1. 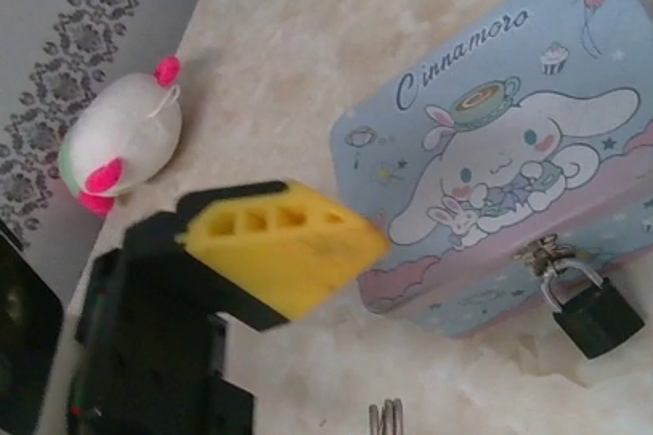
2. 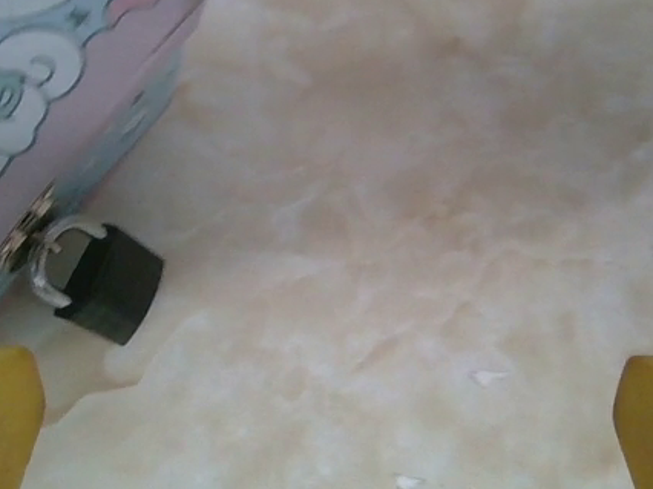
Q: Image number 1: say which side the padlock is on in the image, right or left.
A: right
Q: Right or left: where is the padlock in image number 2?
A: left
